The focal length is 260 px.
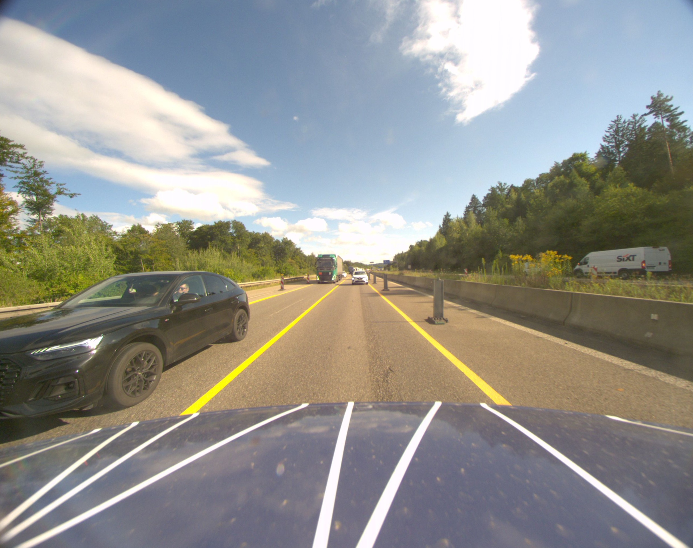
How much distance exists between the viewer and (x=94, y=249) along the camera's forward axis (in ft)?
93.2

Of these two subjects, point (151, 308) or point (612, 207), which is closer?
point (151, 308)

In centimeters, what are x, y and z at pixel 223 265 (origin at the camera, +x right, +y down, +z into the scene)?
(-2451, -165, 5192)

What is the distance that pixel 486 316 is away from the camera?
8542 mm

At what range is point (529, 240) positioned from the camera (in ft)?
136

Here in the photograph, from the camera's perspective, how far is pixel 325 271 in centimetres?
3259

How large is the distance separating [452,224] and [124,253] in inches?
2952

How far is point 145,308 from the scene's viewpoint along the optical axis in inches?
196

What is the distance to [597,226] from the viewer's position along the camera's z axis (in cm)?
2642

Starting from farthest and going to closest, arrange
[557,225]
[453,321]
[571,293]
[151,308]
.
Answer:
[557,225] → [453,321] → [571,293] → [151,308]

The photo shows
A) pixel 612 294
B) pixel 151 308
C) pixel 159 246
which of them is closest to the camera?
pixel 151 308

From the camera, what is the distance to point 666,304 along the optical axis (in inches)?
181

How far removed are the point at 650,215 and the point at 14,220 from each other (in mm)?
67602

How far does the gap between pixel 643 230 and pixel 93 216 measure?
114 metres

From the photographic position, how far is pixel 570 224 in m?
30.5

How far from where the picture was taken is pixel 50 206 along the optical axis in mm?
47886

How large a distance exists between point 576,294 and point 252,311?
36.7 ft

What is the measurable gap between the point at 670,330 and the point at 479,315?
15.3 ft

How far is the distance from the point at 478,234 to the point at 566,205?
25194 millimetres

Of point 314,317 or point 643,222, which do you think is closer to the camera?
point 314,317

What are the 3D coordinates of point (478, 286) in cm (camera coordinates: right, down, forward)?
(585, 55, 1135)

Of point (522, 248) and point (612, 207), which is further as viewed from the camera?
point (522, 248)

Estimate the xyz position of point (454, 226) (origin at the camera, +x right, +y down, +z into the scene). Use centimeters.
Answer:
(2975, -1310, 7031)
